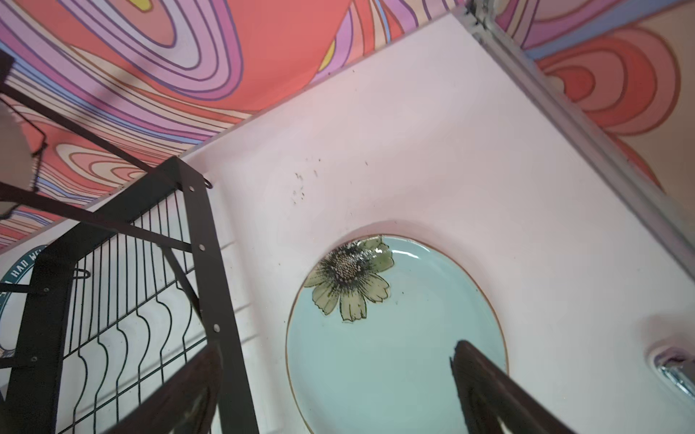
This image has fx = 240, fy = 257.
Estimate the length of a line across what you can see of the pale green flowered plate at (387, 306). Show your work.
True span: about 19.9 cm
Opposite edges: (287, 334), (501, 334)
Apparent span = 501 - 287 = 214 px
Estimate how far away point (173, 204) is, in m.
0.40
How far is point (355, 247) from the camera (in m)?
0.27
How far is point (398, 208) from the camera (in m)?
0.29
